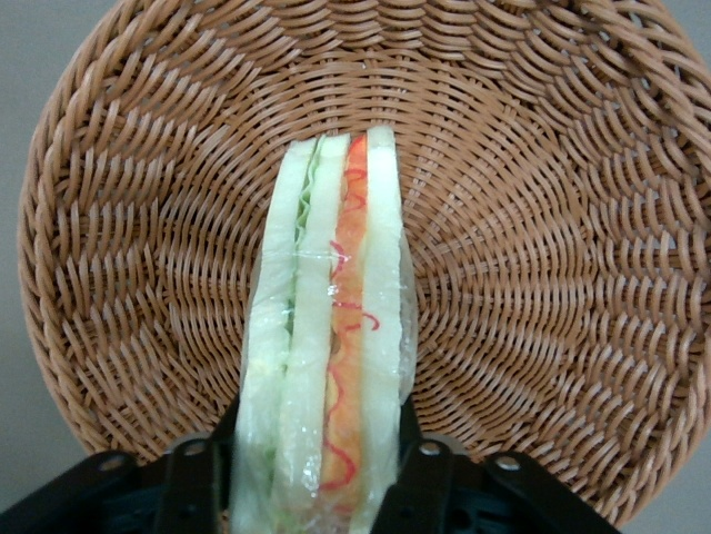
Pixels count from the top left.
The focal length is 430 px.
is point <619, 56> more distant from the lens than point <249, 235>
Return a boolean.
False
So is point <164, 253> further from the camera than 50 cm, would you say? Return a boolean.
False
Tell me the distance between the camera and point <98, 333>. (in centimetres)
20.0 cm.
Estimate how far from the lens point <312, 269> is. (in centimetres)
14.6 cm.
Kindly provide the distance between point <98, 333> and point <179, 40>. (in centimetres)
13.3 cm.
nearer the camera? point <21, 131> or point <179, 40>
Point <179, 40>.
